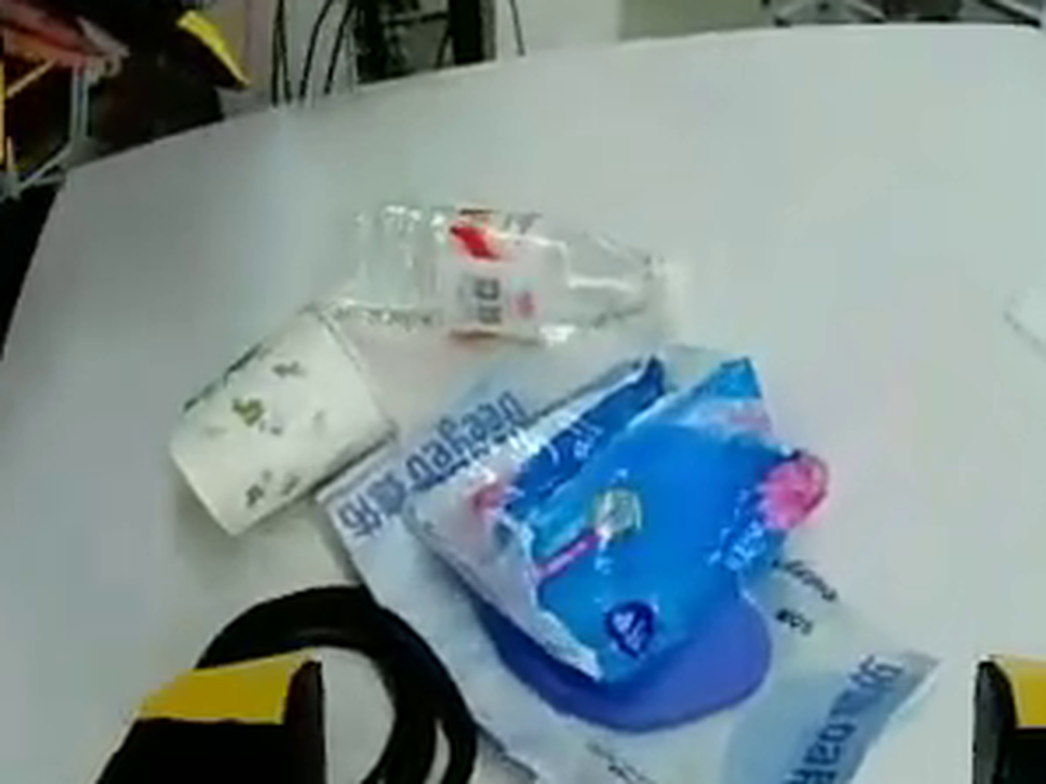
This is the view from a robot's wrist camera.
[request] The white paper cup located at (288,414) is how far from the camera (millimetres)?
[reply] ~247 mm
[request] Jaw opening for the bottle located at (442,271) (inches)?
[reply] ~2.2 in
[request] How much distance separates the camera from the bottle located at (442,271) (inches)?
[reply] ~12.9 in
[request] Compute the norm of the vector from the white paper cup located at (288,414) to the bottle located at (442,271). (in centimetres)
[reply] ~10.6 cm
